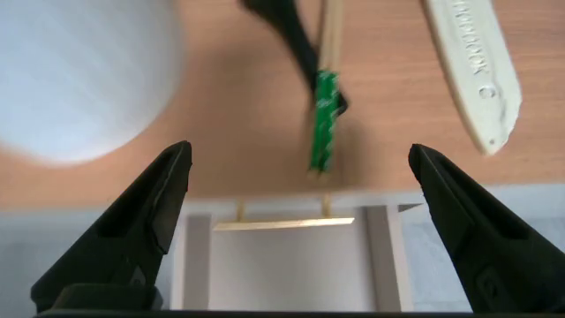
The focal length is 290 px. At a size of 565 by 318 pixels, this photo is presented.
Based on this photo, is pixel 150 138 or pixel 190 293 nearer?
pixel 150 138

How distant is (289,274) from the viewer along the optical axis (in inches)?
22.95

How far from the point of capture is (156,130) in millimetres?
237

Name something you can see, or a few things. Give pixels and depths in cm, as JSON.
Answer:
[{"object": "white knife", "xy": [473, 65], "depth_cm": 24.3}]

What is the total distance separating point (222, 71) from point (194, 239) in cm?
34.3

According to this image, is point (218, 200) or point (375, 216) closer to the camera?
point (218, 200)

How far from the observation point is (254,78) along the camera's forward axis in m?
0.255

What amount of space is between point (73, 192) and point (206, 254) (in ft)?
1.214

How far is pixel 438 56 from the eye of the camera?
254mm

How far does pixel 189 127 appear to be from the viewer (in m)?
0.238

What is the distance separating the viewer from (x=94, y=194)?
0.226 metres

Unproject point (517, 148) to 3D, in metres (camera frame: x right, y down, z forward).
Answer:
(0.191, -0.007, 0.229)

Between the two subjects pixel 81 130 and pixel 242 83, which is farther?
pixel 242 83

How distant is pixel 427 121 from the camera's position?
234mm

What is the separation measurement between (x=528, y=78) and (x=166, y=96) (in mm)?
308

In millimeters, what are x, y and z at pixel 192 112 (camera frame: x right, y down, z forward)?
(-74, -38, 243)

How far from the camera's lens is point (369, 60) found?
25.8 cm

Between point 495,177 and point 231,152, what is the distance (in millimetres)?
209
